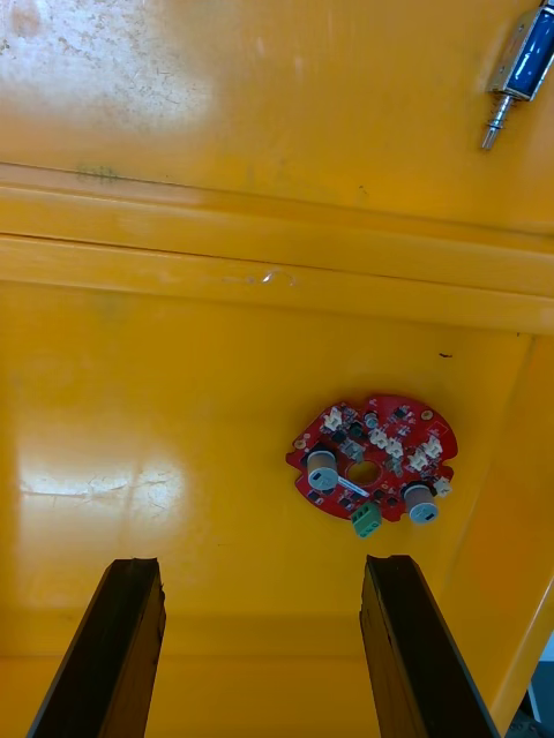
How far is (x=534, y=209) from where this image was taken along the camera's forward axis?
0.219 metres

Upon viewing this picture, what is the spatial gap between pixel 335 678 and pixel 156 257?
323 millimetres

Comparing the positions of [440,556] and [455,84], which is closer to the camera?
[455,84]

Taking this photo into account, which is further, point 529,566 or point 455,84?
point 529,566

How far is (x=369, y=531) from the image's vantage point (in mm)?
264

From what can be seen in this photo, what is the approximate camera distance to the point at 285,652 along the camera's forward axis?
1.060ft

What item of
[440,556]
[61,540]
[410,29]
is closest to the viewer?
[410,29]

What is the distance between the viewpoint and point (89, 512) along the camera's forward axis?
0.265m

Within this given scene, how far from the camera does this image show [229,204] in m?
0.192

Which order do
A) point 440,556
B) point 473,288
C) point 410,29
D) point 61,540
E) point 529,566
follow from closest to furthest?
point 473,288 → point 410,29 → point 529,566 → point 61,540 → point 440,556

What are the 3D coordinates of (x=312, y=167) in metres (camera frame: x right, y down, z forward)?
(0.021, -0.086, 0.205)

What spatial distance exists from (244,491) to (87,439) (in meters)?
0.094

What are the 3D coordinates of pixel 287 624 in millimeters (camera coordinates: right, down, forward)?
(15, 185, 313)

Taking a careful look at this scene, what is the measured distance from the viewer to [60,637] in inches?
11.82

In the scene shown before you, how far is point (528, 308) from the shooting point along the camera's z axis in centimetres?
16.7

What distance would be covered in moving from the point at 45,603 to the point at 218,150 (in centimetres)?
29.2

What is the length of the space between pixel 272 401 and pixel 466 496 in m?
0.141

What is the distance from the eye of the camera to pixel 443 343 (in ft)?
0.791

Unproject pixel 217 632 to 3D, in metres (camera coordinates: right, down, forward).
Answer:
(-0.034, 0.190, 0.310)

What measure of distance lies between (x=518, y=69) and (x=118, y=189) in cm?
17.5

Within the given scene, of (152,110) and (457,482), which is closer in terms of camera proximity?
(152,110)

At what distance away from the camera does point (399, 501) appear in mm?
266

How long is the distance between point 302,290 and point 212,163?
0.277 feet
